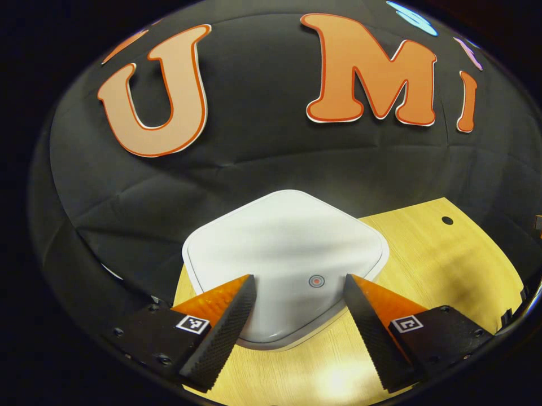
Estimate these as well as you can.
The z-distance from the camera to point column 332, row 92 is 286 mm.
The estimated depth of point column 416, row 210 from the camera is 611 mm.
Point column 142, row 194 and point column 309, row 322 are 541 mm apart.
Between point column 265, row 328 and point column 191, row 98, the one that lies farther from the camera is point column 191, row 98.
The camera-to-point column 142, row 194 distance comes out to 440 mm.
